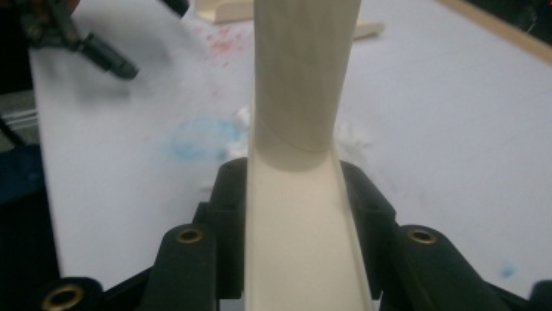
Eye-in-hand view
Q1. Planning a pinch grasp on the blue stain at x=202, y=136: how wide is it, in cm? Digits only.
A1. 5.0

